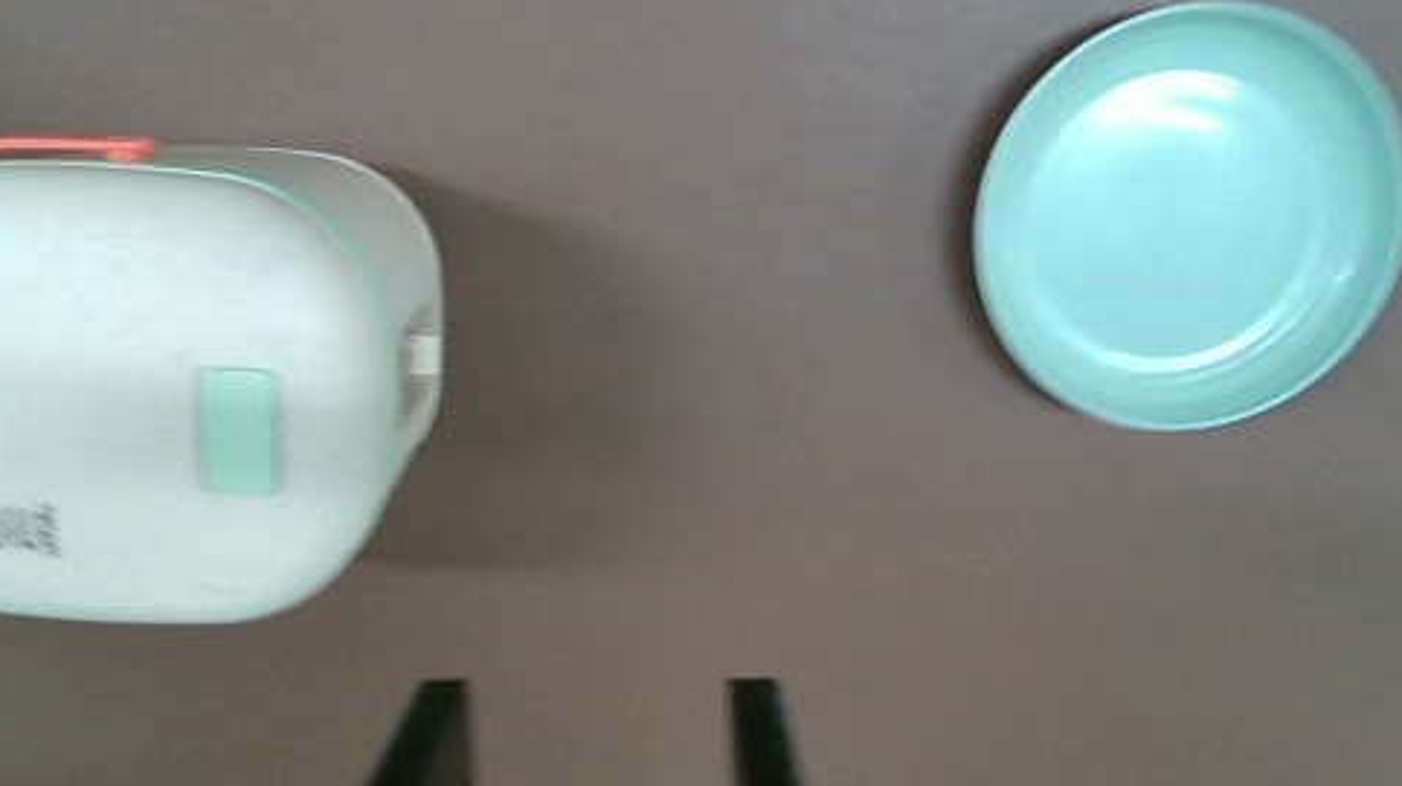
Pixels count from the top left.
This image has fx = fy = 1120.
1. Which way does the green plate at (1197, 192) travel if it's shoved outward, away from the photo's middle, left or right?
right
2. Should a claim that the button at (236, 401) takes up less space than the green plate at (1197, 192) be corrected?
no
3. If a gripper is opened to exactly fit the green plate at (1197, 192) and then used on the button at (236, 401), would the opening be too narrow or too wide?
too wide
